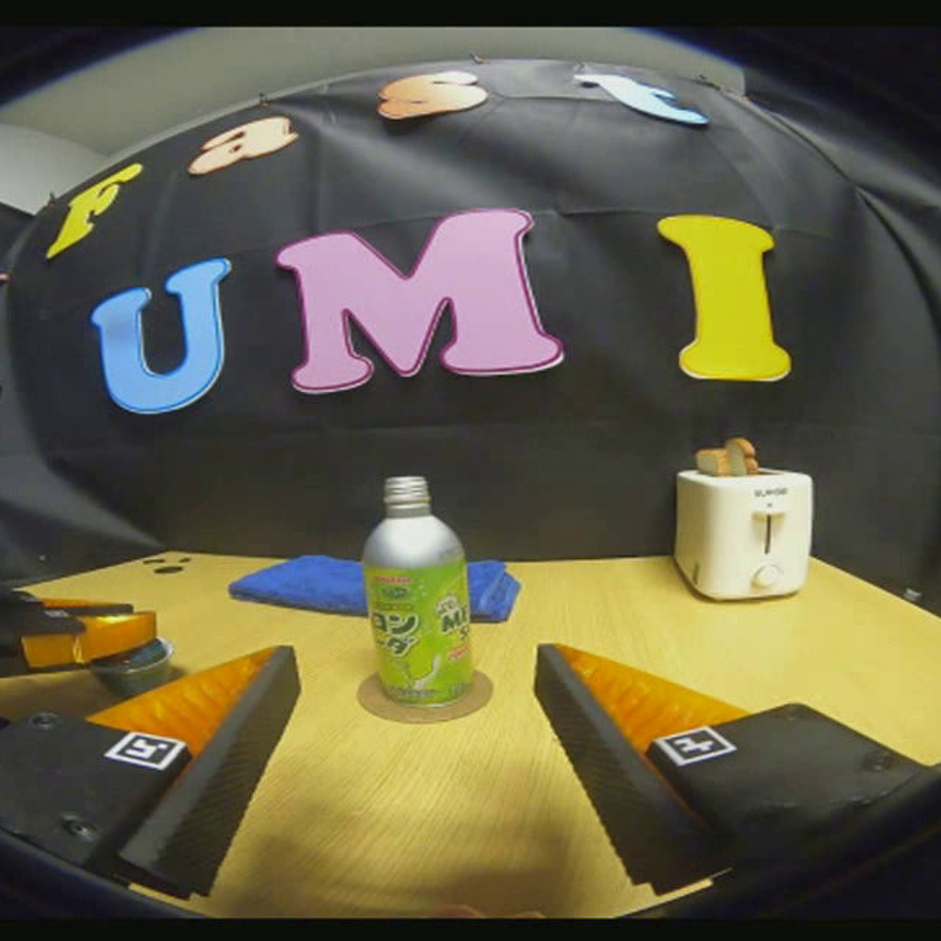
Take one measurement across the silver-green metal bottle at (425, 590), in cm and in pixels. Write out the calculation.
Real size ≈ 6.4 cm
Edge pixels: (366, 596), (469, 586)
Apparent size = √((469 − 366)² + (596 − 586)²) = 103 px
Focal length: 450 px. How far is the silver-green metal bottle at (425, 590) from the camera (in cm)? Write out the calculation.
Distance = focal length × real size ÷ apparent size = 450 × 6.4 ÷ 103 = 28.0 cm
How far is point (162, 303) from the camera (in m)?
0.604
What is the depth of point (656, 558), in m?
0.561
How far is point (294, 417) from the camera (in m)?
0.605
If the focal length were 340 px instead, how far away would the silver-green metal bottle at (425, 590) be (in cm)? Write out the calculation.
Distance = focal length × real size ÷ apparent size = 340 × 6.4 ÷ 103 = 21.1 cm
